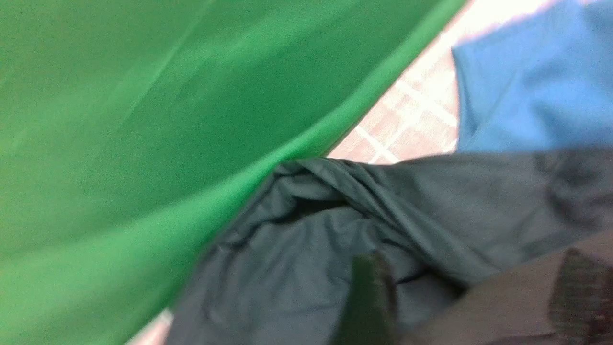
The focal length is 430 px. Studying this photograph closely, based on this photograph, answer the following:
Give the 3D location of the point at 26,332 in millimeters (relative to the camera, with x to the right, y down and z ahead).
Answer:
(-205, 112, 315)

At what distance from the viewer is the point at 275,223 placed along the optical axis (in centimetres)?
32.3

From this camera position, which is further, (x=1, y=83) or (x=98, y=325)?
(x=98, y=325)

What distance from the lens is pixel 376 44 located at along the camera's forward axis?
324 mm

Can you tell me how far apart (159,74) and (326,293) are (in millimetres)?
173

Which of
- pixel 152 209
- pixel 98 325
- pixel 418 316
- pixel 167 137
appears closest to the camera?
pixel 418 316

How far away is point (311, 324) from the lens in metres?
0.288

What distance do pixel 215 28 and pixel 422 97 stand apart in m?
0.157

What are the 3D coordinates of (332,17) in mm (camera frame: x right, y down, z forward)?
(16, -108, 291)

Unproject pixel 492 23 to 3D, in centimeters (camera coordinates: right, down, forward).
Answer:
(12.9, -10.9, 30.5)

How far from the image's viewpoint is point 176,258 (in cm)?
34.4

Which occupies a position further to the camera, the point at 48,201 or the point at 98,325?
the point at 98,325

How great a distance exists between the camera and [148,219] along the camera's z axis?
314 millimetres

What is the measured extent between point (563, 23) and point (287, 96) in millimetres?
177

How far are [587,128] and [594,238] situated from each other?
0.213 ft

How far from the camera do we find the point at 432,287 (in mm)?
254

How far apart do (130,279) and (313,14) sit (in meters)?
0.237

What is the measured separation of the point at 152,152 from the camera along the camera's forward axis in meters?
0.281

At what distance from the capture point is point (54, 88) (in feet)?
0.747

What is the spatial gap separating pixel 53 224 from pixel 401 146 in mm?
241

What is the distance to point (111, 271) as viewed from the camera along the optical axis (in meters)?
0.320

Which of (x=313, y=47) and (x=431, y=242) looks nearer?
(x=431, y=242)

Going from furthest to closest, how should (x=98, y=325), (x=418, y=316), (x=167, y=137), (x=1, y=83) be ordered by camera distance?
(x=98, y=325), (x=167, y=137), (x=418, y=316), (x=1, y=83)
